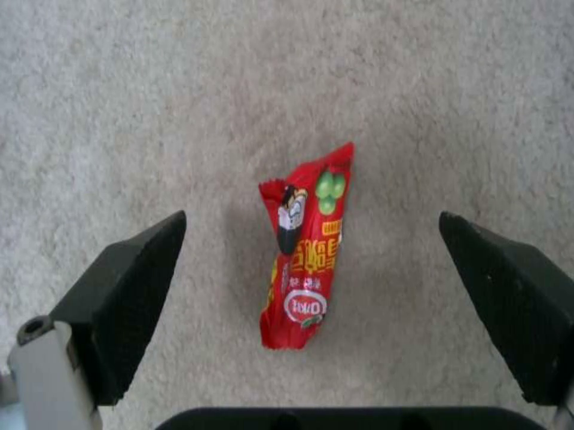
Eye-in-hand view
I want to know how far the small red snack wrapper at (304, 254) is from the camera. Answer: That's 13.1cm.
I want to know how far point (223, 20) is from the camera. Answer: That's 14.5cm.
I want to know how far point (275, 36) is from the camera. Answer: That's 14.2cm.
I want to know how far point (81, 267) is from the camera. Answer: That's 15.2cm.
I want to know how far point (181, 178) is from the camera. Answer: That's 14.6cm.
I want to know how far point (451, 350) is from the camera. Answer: That's 12.8cm.
